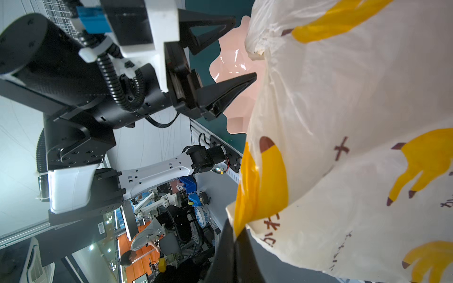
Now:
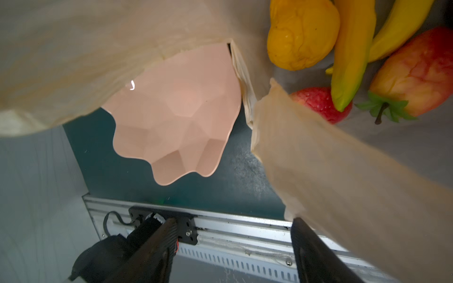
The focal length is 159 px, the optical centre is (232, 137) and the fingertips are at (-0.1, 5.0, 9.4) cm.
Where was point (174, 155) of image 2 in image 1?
[240, 119]
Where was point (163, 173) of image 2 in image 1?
[231, 126]
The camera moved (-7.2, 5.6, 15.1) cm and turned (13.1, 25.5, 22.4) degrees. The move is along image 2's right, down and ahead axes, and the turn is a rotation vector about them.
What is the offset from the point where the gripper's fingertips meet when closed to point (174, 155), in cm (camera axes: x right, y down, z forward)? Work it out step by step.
Match in image 1: (240, 119)
Lens distortion: small, but non-square pixels can throw off triangulation
Estimated depth ≈ 25.5 cm
Right of the camera ≈ -9.4 cm
Down from the camera ≈ 2.7 cm
From the fingertips = (right, down, depth) - fingertips = (-9.4, 2.7, 25.5) - (-0.1, 5.0, 9.4) = (-9.3, -2.3, 16.1) cm
Is that point where the fingertips would close? no
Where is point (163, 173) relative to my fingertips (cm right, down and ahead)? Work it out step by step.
Match in image 1: (231, 126)
Lens distortion: small
Corrected for the turn = (231, 126) rotated by (-13.1, -25.5, -22.4) degrees = (159, 180)
Shift in y = 180 - 173 = 7 px, too small to triangulate
Estimated depth ≈ 24.6 cm
Right of the camera ≈ -10.8 cm
Down from the camera ≈ 5.2 cm
From the fingertips = (right, down, depth) - fingertips = (-10.8, 5.2, 24.6) - (-0.1, 5.0, 9.4) = (-10.7, 0.2, 15.2) cm
Is that point where the fingertips would close? no
